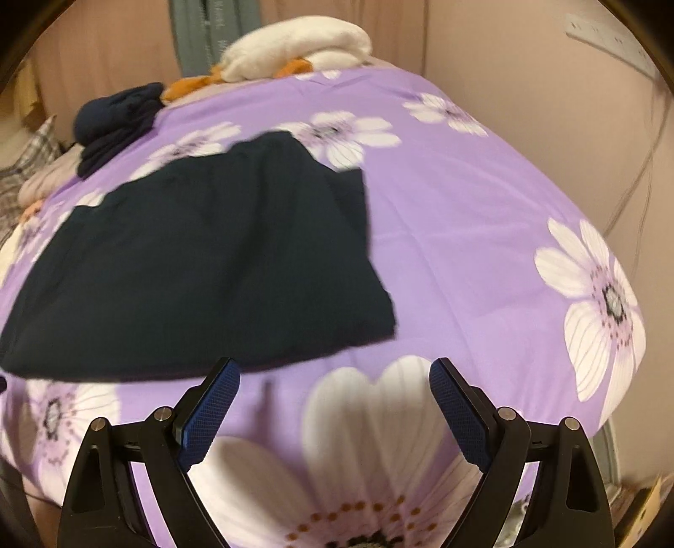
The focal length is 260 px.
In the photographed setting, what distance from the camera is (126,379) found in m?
0.142

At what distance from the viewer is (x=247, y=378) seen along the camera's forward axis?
147 mm

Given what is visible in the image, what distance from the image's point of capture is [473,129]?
1.267 feet

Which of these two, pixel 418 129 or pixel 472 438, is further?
pixel 418 129

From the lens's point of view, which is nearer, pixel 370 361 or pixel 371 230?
pixel 370 361

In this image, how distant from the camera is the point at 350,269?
0.156 m

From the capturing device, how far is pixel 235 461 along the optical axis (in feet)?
0.383

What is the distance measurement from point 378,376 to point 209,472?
0.119 meters

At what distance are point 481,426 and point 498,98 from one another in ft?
3.715

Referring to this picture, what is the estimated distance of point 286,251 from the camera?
16.7cm

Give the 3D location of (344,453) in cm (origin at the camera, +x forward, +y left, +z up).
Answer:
(12.0, -0.5, -8.9)

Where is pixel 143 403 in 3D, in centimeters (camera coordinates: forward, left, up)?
(13.3, 13.6, -8.1)

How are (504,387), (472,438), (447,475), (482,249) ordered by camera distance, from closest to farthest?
(472,438) → (447,475) → (504,387) → (482,249)

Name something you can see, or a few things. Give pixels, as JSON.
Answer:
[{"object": "fluffy white blanket", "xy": [294, 46]}]

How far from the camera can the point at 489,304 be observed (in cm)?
17.2

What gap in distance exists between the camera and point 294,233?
0.174m

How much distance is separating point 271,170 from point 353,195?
9.1cm

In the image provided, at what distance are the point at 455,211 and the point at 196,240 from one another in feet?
0.788
